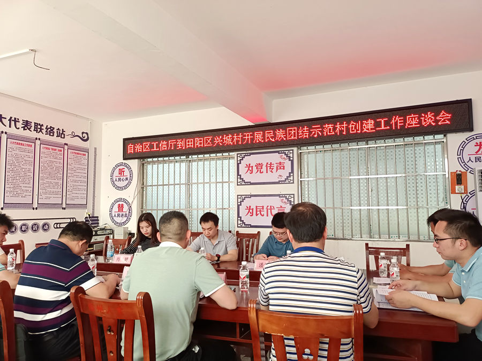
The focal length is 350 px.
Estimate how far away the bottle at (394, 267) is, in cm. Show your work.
Opposite edges: (393, 256), (394, 281)
Physical size ≈ 17.0 cm
Size in pixels = √((394 - 393)² + (281 - 256)²) = 25 px
Distance = focal length · physical size / size in pixels = 350 · 17.0 / 25 = 238.0 cm
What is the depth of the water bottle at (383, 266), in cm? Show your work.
Opposite edges: (383, 252), (383, 277)
Physical size ≈ 19.6 cm
Size in pixels = 277 - 252 = 25 px
Distance = focal length · physical size / size in pixels = 350 · 19.6 / 25 = 274.4 cm
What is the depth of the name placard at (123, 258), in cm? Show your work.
Opposite edges: (113, 258), (132, 259)
Physical size ≈ 19.4 cm
Size in pixels = √((132 - 113)² + (259 - 258)²) = 19 px
Distance = focal length · physical size / size in pixels = 350 · 19.4 / 19 = 357.4 cm
